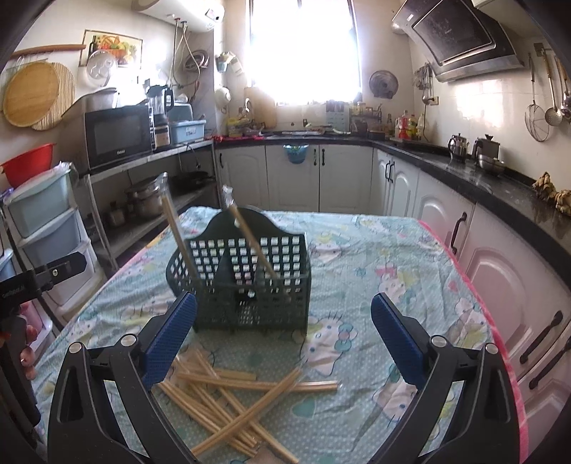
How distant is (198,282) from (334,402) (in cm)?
21.4

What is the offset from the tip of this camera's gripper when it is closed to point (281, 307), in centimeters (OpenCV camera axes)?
(-0.4, 5.6, 13.8)

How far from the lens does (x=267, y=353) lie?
0.848ft

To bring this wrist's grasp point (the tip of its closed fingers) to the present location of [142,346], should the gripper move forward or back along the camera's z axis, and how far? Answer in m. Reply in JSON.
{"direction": "back", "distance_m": 0.068}

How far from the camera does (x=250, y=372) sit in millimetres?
234

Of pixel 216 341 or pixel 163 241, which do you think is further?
pixel 163 241

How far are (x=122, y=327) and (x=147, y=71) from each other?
179.7 centimetres

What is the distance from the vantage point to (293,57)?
1698 millimetres

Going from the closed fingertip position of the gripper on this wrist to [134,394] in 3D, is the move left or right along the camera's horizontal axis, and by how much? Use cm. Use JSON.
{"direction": "left", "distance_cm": 4.3}

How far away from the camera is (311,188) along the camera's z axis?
1.689 m

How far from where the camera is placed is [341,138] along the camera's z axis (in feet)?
4.976

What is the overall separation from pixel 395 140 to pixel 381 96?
0.961 m

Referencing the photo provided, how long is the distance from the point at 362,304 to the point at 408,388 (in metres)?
0.162

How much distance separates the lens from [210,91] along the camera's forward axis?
1.630m

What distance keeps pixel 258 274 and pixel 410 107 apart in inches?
88.67

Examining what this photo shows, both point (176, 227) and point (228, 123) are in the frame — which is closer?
point (176, 227)

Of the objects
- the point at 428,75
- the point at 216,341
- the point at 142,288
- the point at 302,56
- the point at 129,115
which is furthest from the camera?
the point at 302,56

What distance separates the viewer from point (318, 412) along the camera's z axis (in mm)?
181

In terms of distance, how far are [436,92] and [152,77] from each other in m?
2.261

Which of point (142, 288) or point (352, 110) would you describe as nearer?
point (142, 288)

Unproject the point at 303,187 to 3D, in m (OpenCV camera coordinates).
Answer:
(0.153, -0.370, 1.696)

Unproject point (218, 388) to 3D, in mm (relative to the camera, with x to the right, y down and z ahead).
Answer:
(-78, 184, 205)

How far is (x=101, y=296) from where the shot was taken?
0.335 metres

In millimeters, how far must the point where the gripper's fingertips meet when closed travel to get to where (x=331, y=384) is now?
171

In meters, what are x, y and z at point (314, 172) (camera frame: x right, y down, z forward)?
(0.233, -0.471, 1.623)

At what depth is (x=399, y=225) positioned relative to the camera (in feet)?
1.835

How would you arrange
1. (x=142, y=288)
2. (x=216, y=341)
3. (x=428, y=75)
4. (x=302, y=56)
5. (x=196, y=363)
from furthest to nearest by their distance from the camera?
(x=302, y=56)
(x=428, y=75)
(x=142, y=288)
(x=216, y=341)
(x=196, y=363)
